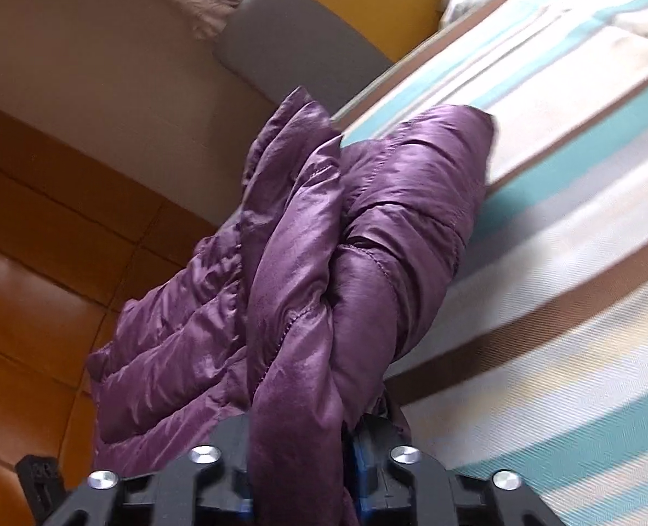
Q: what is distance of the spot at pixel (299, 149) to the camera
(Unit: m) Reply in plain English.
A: The distance from the camera to the spot at pixel (299, 149) is 0.156 m.
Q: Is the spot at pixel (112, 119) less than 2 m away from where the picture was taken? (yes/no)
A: yes
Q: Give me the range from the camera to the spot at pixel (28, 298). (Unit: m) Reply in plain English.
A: The spot at pixel (28, 298) lies at roughly 1.014 m from the camera.
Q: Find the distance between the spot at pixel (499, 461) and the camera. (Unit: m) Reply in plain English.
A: The distance between the camera and the spot at pixel (499, 461) comes out to 0.101 m.
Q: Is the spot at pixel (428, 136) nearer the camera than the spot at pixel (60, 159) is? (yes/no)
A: yes
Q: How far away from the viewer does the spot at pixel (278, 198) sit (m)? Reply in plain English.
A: From the lens, the spot at pixel (278, 198) is about 0.157 m away.
